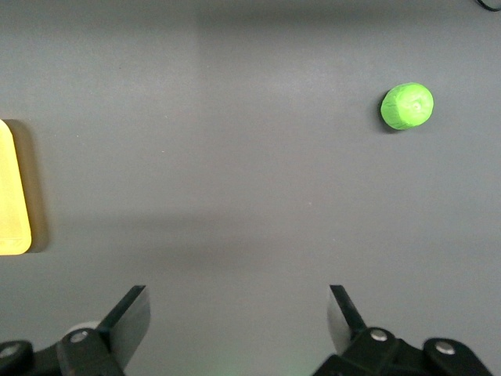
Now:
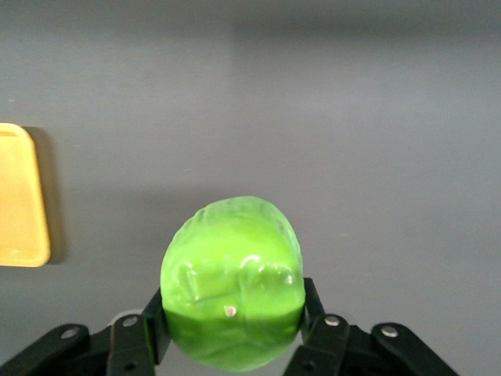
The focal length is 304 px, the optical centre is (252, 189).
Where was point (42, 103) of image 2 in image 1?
[20, 95]
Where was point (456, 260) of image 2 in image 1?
[413, 222]
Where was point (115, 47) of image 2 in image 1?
[89, 40]
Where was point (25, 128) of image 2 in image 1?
[4, 120]
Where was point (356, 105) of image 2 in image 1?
[312, 84]
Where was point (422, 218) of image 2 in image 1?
[379, 185]
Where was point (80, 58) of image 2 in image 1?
[55, 52]
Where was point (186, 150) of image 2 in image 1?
[160, 134]
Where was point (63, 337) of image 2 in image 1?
on the gripper
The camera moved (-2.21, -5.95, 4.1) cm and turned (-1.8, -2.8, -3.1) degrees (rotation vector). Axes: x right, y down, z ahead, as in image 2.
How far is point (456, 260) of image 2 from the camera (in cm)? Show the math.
Match in image 1: (413, 222)
Lens distortion: small
Without the rotation = (413, 222) rotated by (1.8, 2.8, 3.1) degrees = (430, 222)
Disparity in y = 222 − 260 = -38 px
Pixels from centre = 222 − 189 = 33 px
Depth = (focal length × move down − pixels from centre × move ahead) / disparity = (304 × (-5.95) − 33 × 4.1) / (-38) = (-1808.8 − 135.3) / (-38) = -1944.1 / (-38) = 51.2 cm
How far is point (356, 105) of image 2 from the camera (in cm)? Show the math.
Match in image 1: (312, 84)
Lens distortion: small
Without the rotation = (312, 84) rotated by (1.8, 2.8, 3.1) degrees = (334, 76)
Disparity in y = 76 − 105 = -29 px
Pixels from centre = 76 − 189 = -113 px
Depth = (focal length × move down − pixels from centre × move ahead) / disparity = (304 × (-5.95) − (-113) × 4.1) / (-29) = (-1808.8 − (-463.3)) / (-29) = -1345.5 / (-29) = 46.4 cm
